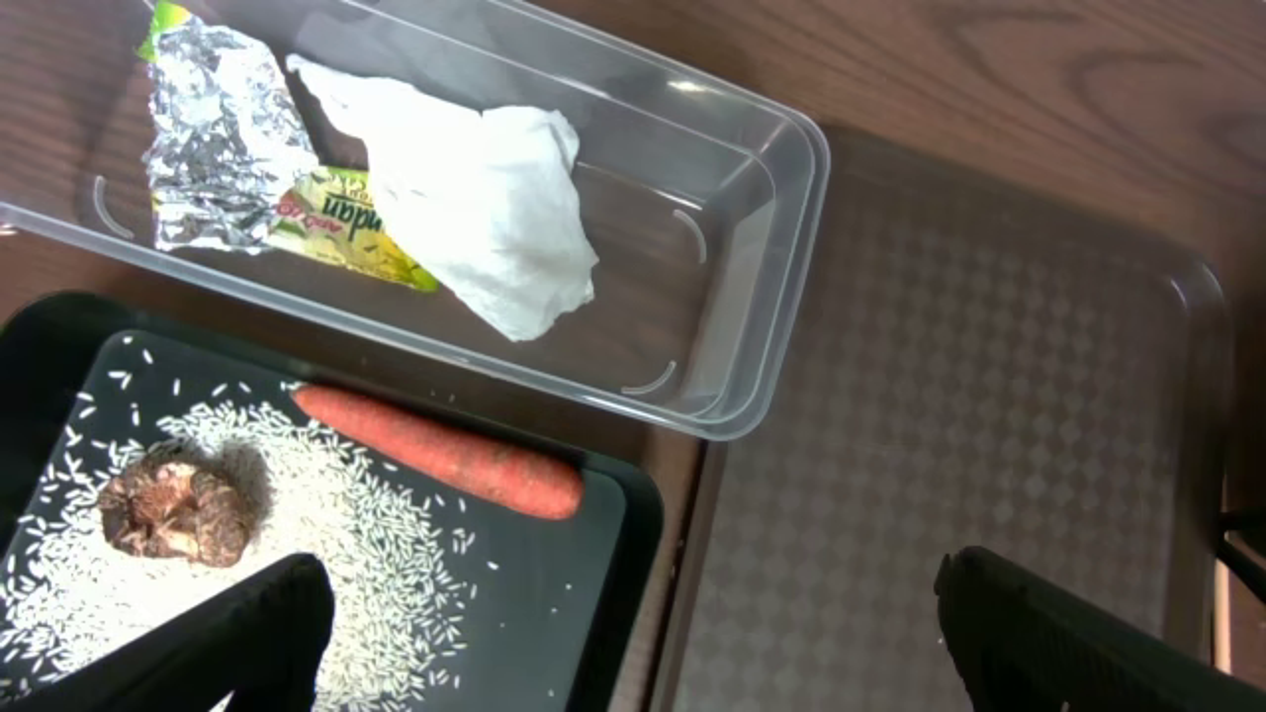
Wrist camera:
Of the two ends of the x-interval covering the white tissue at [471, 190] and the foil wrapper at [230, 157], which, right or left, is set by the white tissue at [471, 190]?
right
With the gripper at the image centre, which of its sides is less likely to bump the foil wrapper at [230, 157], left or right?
right
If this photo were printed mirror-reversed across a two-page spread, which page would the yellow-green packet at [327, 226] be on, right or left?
right
